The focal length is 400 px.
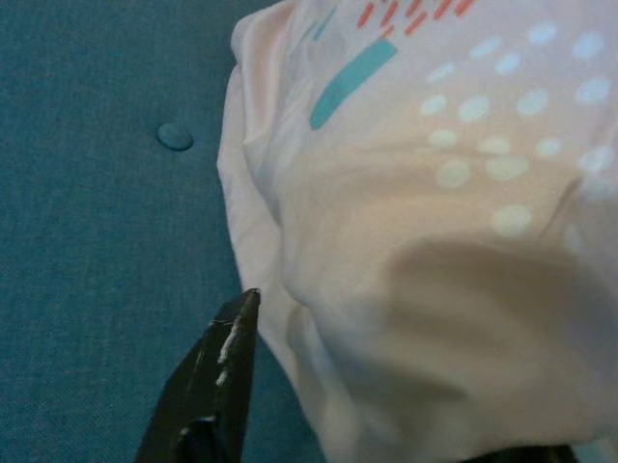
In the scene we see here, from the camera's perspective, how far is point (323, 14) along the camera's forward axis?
0.584 ft

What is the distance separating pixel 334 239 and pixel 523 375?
0.045 meters

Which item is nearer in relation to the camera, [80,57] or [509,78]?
[509,78]

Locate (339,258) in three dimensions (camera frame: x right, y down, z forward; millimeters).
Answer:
(6, 6, 85)

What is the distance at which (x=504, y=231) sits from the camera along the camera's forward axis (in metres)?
0.068

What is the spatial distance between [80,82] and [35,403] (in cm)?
18.5

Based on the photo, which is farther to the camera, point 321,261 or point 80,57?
point 80,57

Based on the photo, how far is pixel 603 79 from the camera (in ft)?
0.256

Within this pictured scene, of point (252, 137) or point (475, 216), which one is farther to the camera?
point (252, 137)

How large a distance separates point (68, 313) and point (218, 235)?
0.288 feet

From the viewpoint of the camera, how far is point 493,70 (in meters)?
0.091

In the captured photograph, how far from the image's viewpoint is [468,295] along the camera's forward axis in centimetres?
7.2

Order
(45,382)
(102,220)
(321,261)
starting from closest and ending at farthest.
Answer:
(321,261)
(45,382)
(102,220)

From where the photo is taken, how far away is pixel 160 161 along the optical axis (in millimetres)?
240

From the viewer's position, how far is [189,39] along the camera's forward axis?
1.074 ft

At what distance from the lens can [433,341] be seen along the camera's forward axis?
7.4 centimetres

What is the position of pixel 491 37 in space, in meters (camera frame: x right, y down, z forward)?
(0.044, -0.048, 0.096)

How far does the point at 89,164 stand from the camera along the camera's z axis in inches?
8.35

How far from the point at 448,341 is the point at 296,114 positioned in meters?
0.115

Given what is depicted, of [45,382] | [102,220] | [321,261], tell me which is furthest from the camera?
[102,220]

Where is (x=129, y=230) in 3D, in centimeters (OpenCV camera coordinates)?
(-9.3, -0.1, 20.4)

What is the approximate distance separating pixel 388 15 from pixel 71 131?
181 mm

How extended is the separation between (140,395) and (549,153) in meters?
0.171
